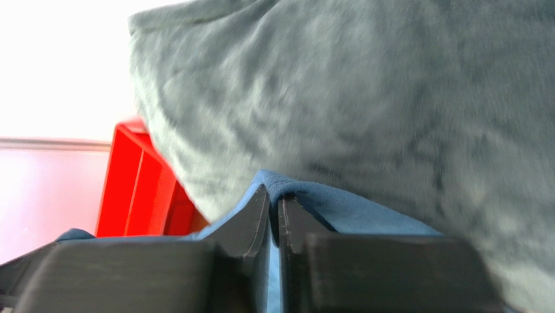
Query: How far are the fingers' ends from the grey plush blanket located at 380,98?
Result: ~9.7 cm
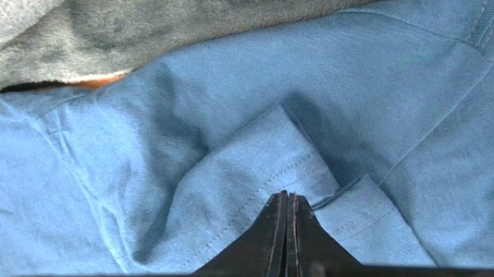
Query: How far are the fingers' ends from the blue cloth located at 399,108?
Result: ~6.0 cm
